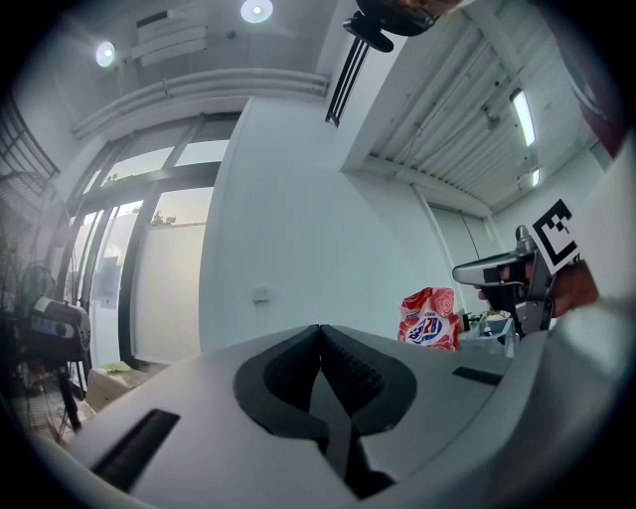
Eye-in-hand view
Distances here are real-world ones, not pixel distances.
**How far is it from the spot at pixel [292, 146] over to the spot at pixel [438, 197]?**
267 cm.

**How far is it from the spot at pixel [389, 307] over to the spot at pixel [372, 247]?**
53 cm.

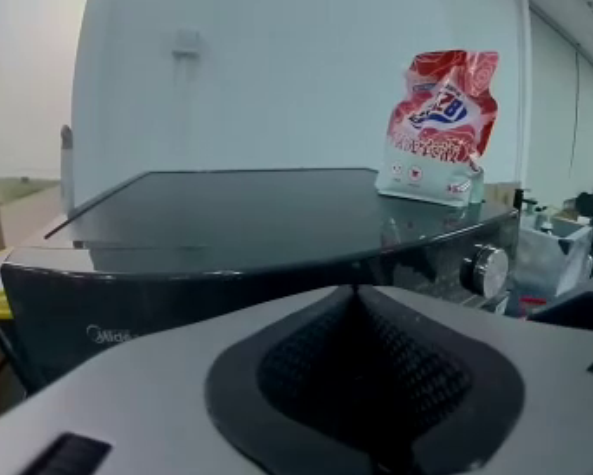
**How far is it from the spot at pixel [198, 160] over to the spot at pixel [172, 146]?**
10 cm.

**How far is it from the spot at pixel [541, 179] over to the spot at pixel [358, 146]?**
240 cm.

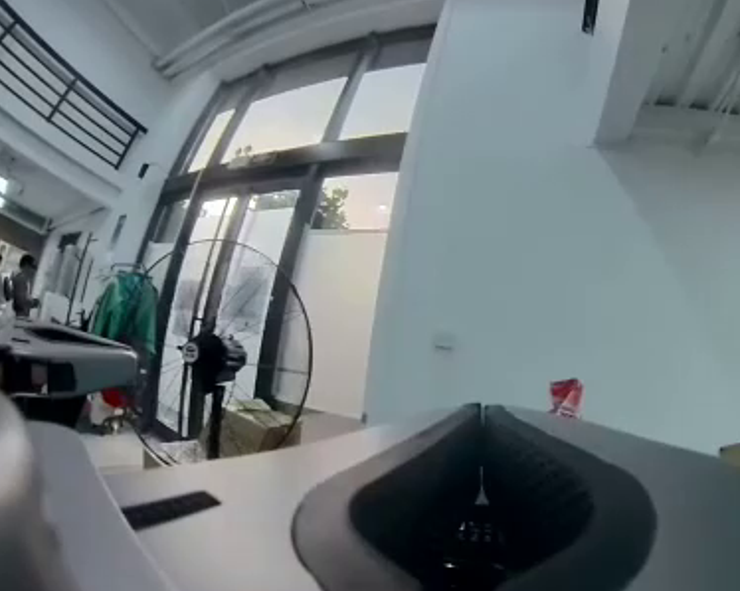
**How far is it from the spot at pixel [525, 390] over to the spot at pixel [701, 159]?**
186 cm.

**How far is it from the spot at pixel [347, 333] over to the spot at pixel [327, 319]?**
20 cm.

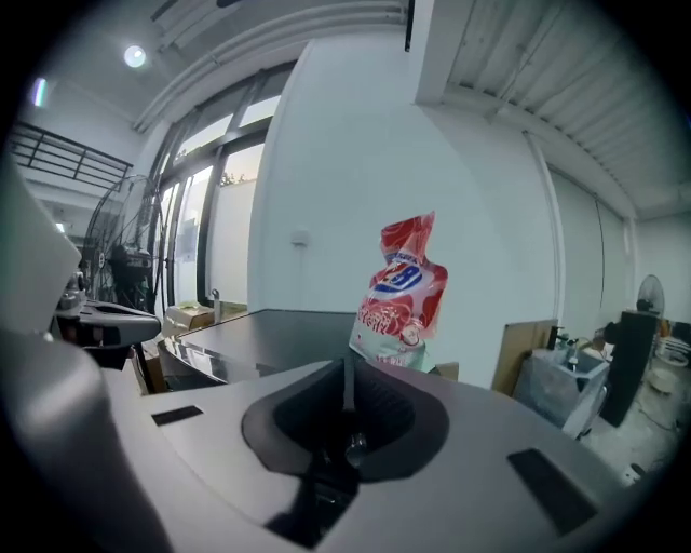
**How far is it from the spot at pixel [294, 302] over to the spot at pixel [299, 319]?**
47 cm.

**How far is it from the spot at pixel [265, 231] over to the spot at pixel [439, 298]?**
113 cm.

